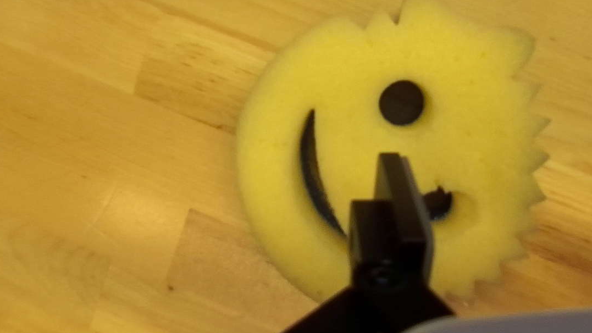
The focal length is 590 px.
Q: How much distance separates the camera from pixel (61, 270) in cm? A rough figure will do.
A: 26 cm, roughly.
Q: Camera distance of the yellow sponge at (480, 70) in cm? A rough figure will do.
A: Around 21 cm.
Q: Compute the depth of pixel (114, 19) in camera coordinates. In cm, please. A rough figure will do.
A: Roughly 23 cm from the viewpoint.
Q: What is the distance between the camera and pixel (570, 110) in cm? A rough figure will do.
A: Estimated at 21 cm.
Q: Range to pixel (573, 130) in cm? A rough figure will do.
A: 21 cm.
Q: Report the depth value at pixel (424, 149). In cm, please. A rough figure will do.
A: Somewhere near 22 cm.
Q: What's the camera's distance to pixel (259, 15) in cm? A rough figure will do.
A: Close to 22 cm.
